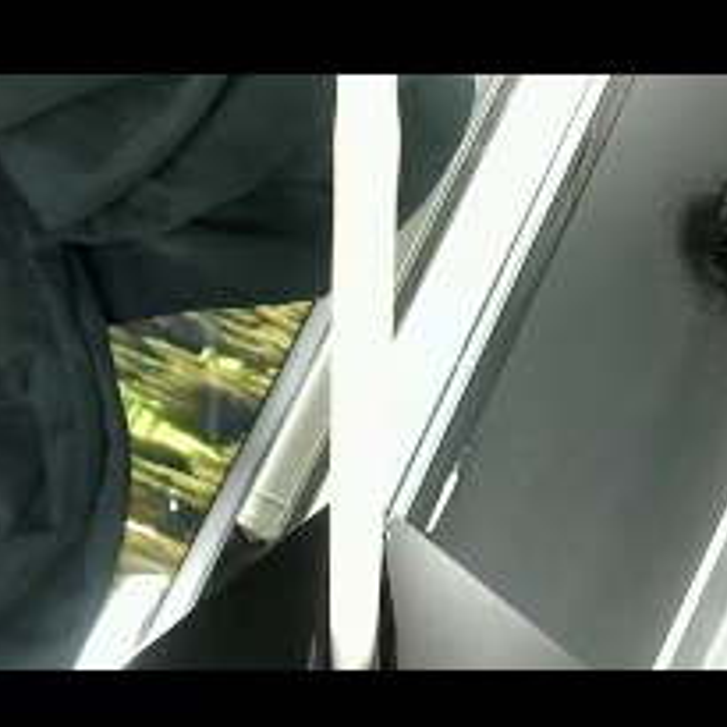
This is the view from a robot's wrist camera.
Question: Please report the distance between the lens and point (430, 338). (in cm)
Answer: Roughly 40.2 cm

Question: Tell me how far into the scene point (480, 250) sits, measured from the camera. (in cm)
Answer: Roughly 41.2 cm

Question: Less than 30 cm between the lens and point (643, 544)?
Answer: No

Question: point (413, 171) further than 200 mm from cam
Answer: Yes

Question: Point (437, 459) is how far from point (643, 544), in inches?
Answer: Roughly 4.1 in

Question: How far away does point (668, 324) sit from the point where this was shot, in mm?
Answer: Roughly 413 mm

